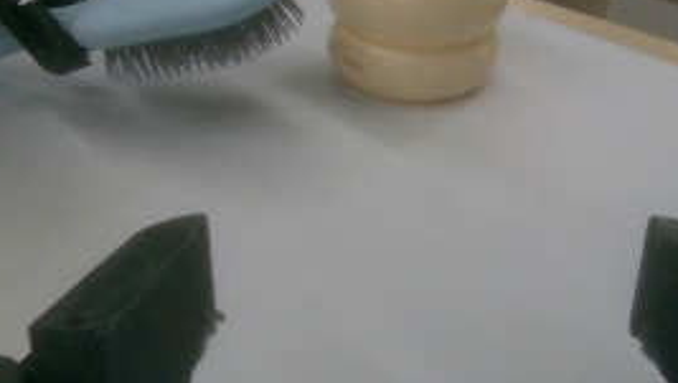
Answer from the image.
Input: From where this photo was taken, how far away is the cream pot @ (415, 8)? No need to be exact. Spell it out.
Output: twenty-eight centimetres
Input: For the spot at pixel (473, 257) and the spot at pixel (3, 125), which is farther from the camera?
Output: the spot at pixel (3, 125)
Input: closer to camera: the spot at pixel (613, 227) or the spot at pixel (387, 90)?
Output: the spot at pixel (613, 227)
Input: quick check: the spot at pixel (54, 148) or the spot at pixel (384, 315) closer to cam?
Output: the spot at pixel (384, 315)
